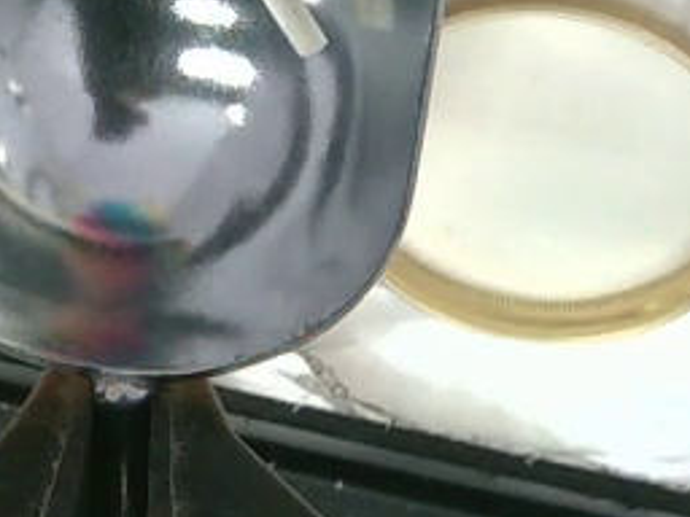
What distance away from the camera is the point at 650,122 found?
220 mm

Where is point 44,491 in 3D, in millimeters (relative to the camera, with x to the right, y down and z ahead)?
(-27, 21, 92)

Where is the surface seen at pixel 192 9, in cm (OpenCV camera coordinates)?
(-1.3, -2.2, 9.0)

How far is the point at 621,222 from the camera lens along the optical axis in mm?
238

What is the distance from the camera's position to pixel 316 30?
92 mm

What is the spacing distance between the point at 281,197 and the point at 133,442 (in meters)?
0.030

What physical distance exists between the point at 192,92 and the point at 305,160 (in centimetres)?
1.3

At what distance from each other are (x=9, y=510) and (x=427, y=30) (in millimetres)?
54

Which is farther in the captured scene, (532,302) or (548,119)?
(532,302)

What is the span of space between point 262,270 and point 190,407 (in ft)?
0.071

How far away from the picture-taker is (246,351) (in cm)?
11.2

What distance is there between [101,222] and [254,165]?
0.053 feet

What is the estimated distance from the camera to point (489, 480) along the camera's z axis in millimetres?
313

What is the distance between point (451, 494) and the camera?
32.2 centimetres

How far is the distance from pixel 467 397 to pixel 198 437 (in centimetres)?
18.8

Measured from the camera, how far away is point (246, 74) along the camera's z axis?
94mm

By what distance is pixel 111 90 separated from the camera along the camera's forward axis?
0.309 ft

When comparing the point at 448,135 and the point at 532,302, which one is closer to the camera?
the point at 448,135

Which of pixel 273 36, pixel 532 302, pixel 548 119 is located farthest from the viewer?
pixel 532 302

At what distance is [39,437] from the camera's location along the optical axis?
4.18 inches

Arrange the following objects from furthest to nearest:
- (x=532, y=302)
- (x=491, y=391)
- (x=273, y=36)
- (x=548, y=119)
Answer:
1. (x=491, y=391)
2. (x=532, y=302)
3. (x=548, y=119)
4. (x=273, y=36)

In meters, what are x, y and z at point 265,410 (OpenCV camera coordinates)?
(-0.024, 0.045, 0.315)

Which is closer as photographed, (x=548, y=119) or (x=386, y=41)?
(x=386, y=41)
